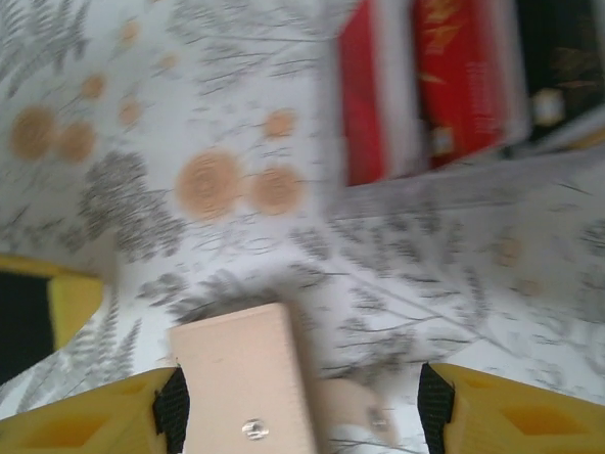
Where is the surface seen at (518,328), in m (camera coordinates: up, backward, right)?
(-0.046, -0.180, 0.098)

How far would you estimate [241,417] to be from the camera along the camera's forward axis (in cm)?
18.5

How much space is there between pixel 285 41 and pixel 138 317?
0.601 feet

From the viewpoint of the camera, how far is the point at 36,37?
28.9 cm

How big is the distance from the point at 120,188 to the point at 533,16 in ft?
0.751

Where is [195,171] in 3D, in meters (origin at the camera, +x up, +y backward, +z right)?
(0.033, -0.236, -0.063)

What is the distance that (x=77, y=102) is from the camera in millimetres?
269

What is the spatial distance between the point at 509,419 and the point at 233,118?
0.207 meters

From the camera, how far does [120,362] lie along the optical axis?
0.755 feet

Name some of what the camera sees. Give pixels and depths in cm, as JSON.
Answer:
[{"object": "small shiny stud", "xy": [250, 428], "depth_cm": 18.3}]

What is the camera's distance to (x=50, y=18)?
0.288 metres

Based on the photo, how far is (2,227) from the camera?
270 millimetres

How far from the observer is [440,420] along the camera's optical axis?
0.267 ft

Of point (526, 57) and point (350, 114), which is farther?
point (350, 114)

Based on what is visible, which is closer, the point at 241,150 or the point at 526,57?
the point at 526,57

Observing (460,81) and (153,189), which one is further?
(153,189)

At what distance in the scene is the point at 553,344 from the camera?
0.175m

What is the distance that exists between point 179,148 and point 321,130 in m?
0.088
